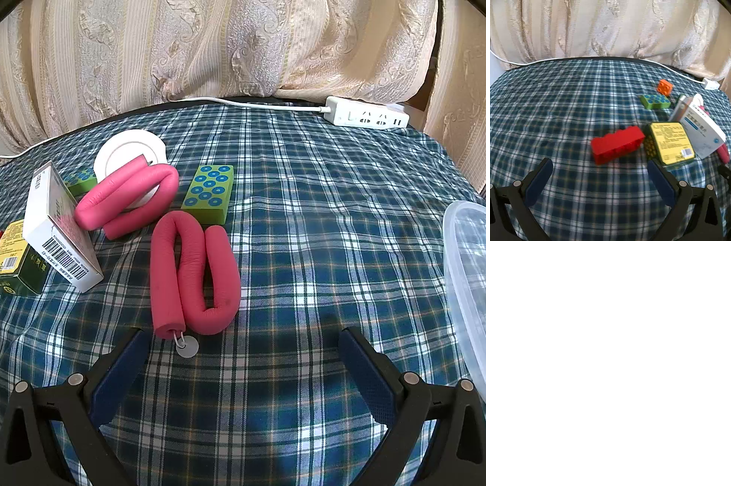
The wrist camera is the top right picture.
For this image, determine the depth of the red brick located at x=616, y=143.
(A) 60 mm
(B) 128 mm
B
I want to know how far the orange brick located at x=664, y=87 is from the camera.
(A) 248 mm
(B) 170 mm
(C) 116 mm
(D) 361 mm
A
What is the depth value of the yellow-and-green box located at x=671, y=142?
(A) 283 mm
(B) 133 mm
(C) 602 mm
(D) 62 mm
B
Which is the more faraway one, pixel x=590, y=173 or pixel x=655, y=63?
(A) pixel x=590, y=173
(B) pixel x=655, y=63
B
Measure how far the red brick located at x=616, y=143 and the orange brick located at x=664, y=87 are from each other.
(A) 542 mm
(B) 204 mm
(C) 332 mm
B
